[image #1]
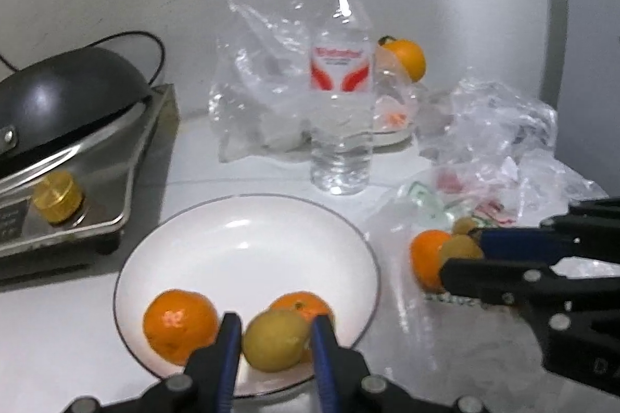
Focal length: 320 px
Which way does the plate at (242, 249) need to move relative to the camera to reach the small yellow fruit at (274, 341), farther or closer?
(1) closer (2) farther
(1) closer

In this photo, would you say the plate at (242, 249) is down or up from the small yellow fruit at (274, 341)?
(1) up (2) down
(1) up

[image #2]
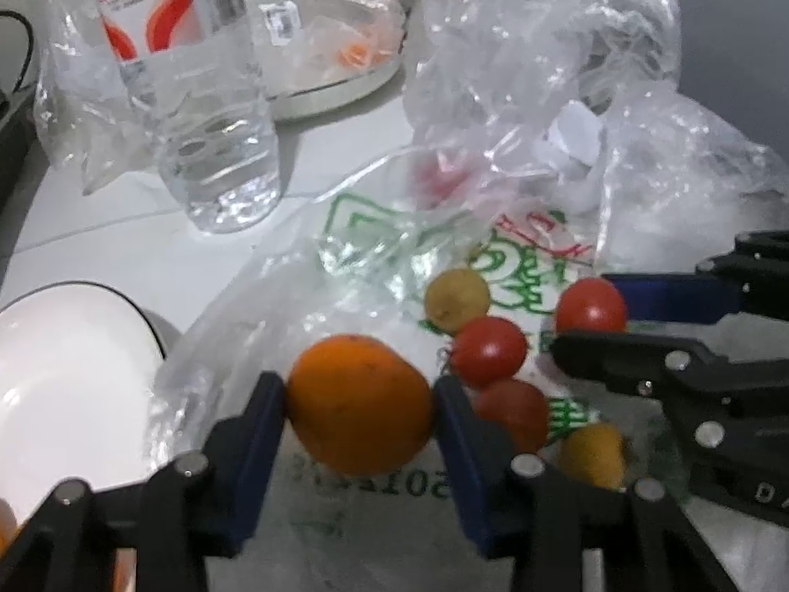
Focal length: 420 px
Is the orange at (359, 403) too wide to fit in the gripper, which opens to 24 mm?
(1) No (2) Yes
(2) Yes

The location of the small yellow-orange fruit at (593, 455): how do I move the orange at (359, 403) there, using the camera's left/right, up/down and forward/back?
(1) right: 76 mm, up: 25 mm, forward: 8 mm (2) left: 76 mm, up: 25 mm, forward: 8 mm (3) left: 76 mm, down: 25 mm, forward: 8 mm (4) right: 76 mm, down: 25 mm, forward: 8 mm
(4) right: 76 mm, down: 25 mm, forward: 8 mm

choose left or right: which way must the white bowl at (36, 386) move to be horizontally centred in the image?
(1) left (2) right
(2) right

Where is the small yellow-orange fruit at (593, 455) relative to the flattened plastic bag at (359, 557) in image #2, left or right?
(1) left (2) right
(2) right

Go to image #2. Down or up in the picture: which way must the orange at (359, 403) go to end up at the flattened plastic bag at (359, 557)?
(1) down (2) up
(1) down

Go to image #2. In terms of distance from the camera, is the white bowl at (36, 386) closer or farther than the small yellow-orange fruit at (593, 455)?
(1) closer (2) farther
(2) farther

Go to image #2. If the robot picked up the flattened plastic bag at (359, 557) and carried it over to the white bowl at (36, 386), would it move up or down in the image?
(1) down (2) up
(2) up

